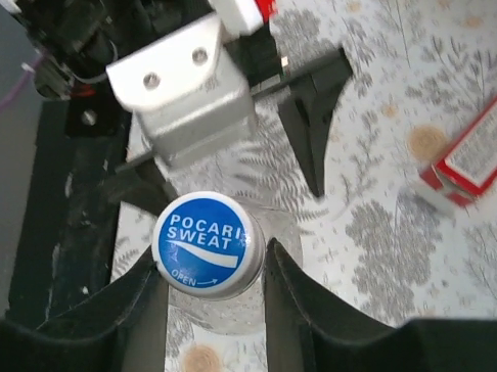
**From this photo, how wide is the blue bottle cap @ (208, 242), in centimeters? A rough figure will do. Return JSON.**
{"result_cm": 3}

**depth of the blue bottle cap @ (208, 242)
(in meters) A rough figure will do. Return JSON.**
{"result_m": 0.11}

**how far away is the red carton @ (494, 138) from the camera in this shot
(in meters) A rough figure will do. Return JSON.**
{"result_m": 0.37}

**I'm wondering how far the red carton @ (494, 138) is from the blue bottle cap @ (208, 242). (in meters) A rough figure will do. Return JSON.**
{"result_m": 0.37}

